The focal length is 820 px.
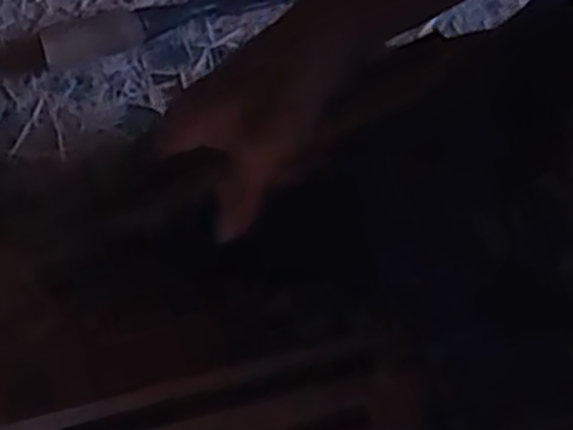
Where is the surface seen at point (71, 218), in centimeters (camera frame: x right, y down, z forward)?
(-19.2, 0.3, 71.7)

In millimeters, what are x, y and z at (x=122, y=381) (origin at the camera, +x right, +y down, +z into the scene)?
(-138, 140, 673)

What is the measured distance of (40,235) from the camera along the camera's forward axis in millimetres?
706

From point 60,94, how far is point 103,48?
0.193 ft

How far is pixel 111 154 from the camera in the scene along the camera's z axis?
75.2 cm

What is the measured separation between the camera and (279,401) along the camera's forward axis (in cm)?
52.2

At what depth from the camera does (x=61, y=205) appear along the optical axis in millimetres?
722

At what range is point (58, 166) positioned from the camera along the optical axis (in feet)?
2.431

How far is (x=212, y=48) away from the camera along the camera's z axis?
2.620 ft

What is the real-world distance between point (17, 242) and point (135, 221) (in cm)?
10.6

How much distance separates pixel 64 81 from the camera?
0.765 meters

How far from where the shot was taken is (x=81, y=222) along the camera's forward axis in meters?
0.715

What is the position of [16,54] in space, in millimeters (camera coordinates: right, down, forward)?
(-258, -154, 766)

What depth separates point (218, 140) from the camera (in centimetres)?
46.1
